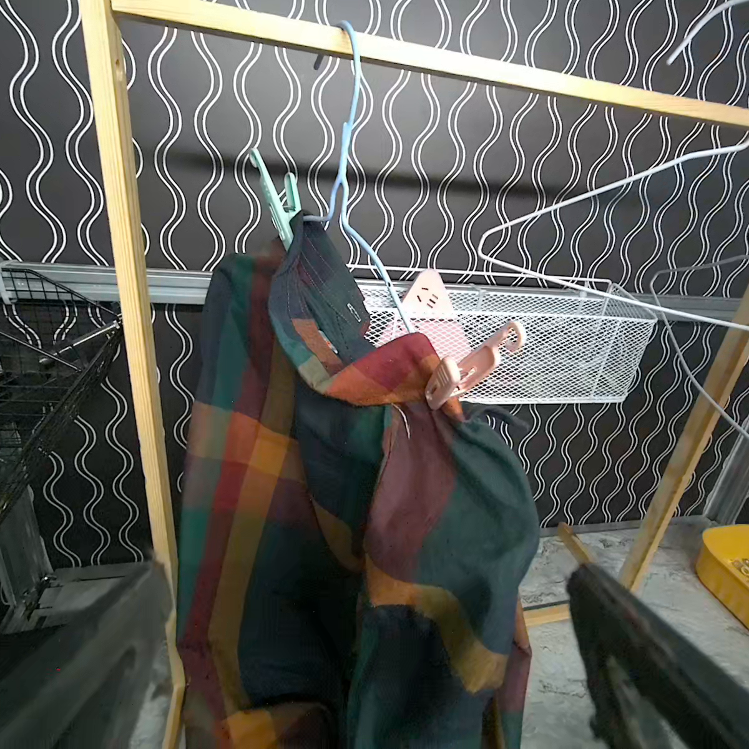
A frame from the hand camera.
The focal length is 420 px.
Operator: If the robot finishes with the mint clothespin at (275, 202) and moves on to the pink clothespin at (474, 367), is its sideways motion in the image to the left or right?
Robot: right
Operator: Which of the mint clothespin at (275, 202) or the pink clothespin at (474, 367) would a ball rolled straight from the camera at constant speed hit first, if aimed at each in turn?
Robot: the pink clothespin
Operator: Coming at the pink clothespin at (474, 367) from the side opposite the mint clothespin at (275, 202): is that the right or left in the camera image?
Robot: right
